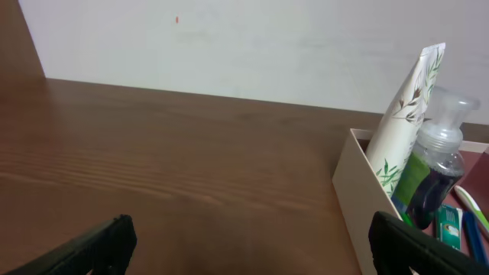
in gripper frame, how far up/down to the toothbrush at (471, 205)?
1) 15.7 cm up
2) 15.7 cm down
2

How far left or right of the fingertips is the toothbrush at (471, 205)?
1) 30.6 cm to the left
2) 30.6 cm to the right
2

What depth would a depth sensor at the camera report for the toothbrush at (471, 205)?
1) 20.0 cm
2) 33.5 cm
2

